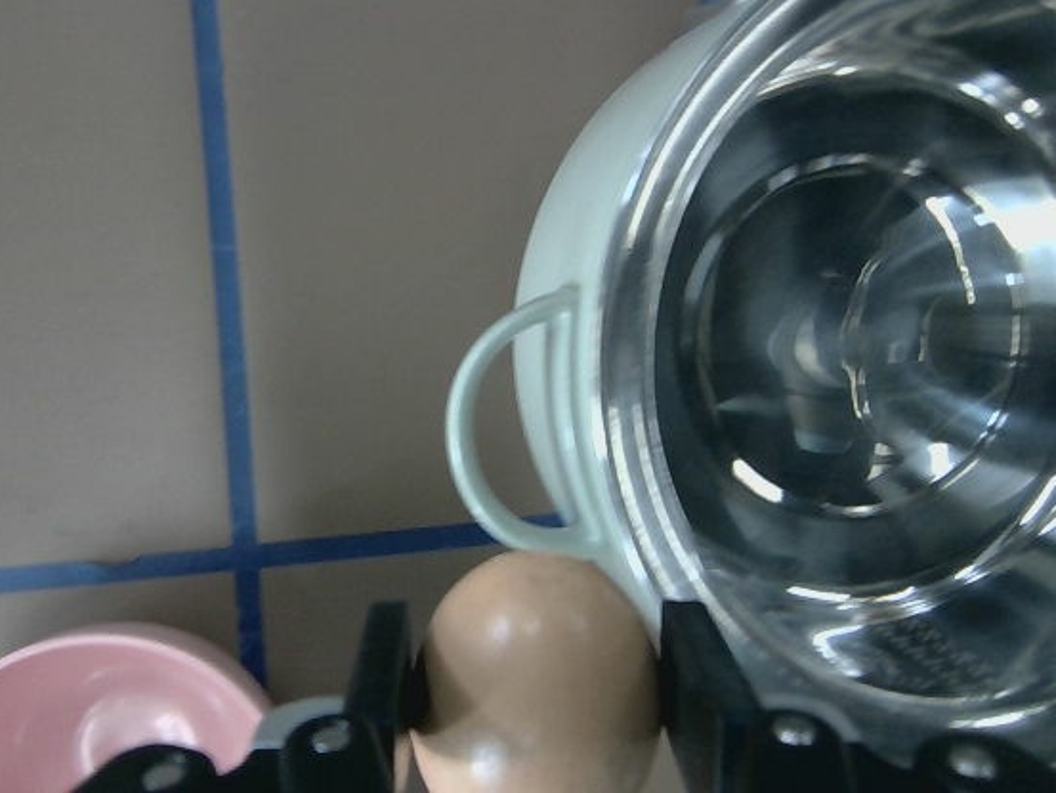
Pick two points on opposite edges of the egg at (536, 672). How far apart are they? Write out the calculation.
Real span ≈ 4.0 cm
Edges: (424, 672), (655, 672)
Apparent span = 655 − 424 = 231 px
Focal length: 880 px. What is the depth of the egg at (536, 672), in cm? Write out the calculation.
Depth = focal length × real span ÷ apparent span = 880 × 4.0 ÷ 231 = 15.2 cm
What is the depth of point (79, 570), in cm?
34.6
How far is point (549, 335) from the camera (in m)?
0.27
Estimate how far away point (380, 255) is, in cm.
34.8
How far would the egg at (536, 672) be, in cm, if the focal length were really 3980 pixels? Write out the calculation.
Depth = focal length × real span ÷ apparent span = 3980 × 4.0 ÷ 231 = 68.9 cm
